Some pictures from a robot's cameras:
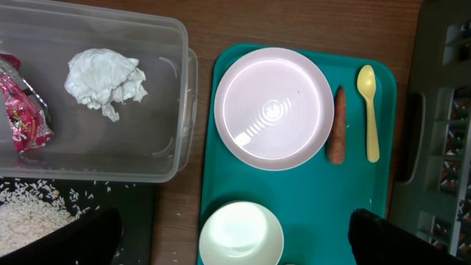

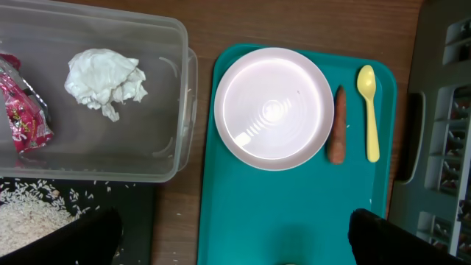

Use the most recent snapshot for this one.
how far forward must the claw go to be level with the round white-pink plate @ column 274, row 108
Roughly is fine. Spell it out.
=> two hundred eighty-nine millimetres
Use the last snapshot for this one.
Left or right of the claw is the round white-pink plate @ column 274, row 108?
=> right
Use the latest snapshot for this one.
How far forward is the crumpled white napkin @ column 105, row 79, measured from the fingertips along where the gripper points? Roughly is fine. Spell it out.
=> two hundred thirty-nine millimetres
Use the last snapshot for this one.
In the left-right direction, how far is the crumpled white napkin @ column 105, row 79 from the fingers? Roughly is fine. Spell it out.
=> one hundred seventy-one millimetres to the left
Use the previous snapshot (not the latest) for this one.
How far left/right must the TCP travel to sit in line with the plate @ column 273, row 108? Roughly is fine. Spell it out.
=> sixty millimetres to the right
